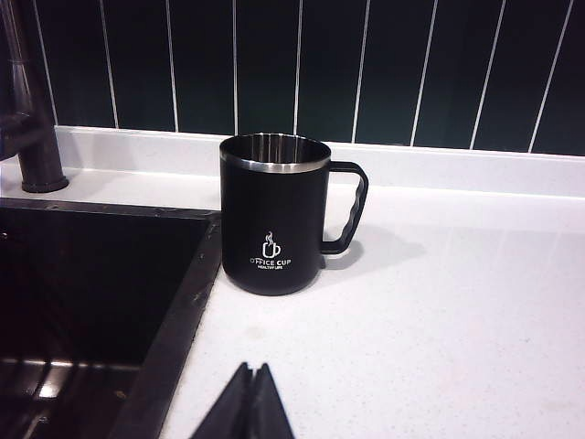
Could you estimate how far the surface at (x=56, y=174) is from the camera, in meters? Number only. 0.493
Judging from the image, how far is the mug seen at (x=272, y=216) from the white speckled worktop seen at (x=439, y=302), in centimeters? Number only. 15.3
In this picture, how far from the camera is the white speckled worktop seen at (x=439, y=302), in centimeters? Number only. 33.3
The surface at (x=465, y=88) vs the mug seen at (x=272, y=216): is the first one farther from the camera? Yes
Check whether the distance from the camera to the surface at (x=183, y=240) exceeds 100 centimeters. No
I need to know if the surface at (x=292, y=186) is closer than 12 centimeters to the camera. No
